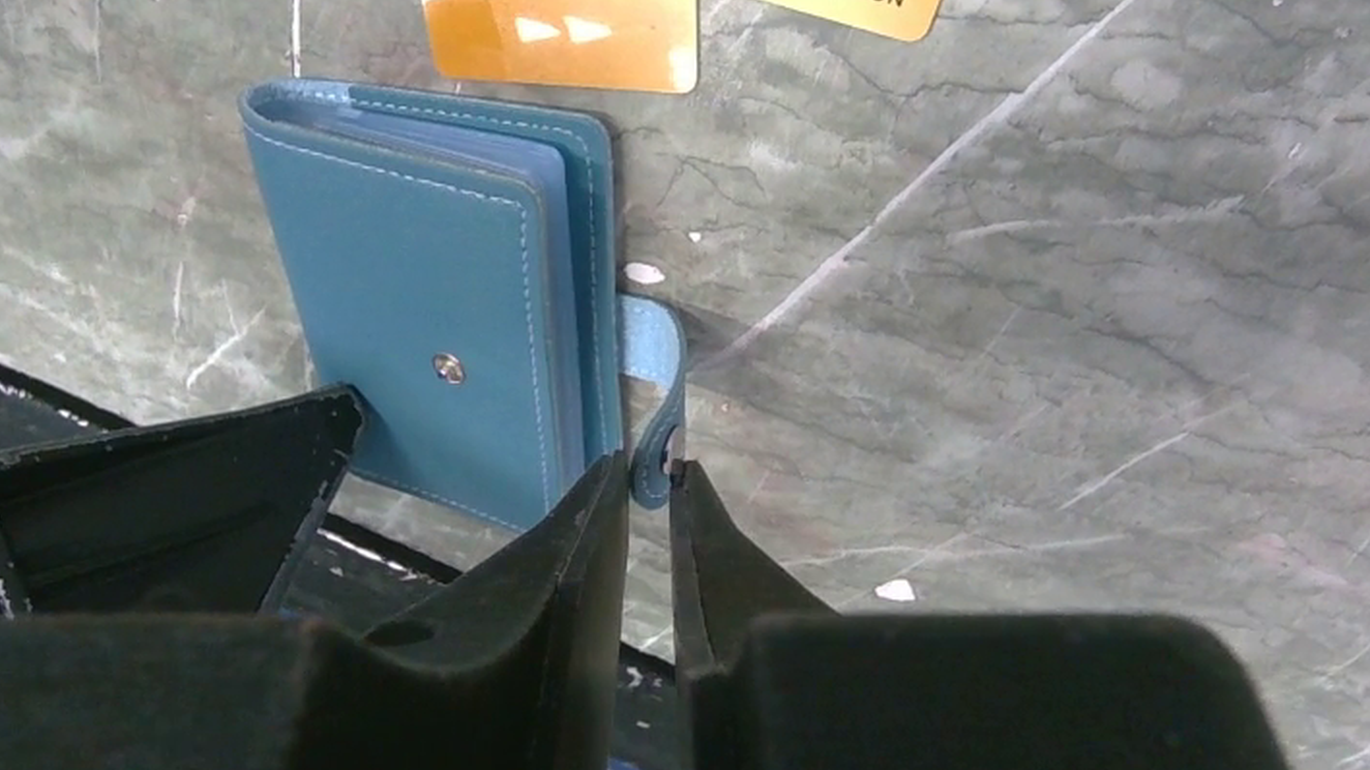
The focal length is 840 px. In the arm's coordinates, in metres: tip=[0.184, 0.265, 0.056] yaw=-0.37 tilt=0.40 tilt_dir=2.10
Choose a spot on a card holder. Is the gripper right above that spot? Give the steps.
Card holder: pixel (436, 194)
Spot straight below the gripper: (719, 332)
Error right in the image ≈ -0.050 m
Error up in the image ≈ 0.037 m
Image right, in the arm's axes = (cos(yaw), sin(yaw)) = (cos(-0.37), sin(-0.37)) = (0.932, -0.362)
Image up, in the arm's axes = (-sin(yaw), cos(yaw)) = (0.362, 0.932)
Move = error right · image right + error up · image up = -0.050 · (0.932, -0.362) + 0.037 · (0.362, 0.932) = (-0.033, 0.053) m
Goal = tip + move = (0.184, 0.265) + (-0.033, 0.053) = (0.151, 0.318) m
Length of the move = √((-0.033)² + 0.053²) = 0.062 m
Lined up (within 0.02 m)? 0.062 ≥ 0.02, so no
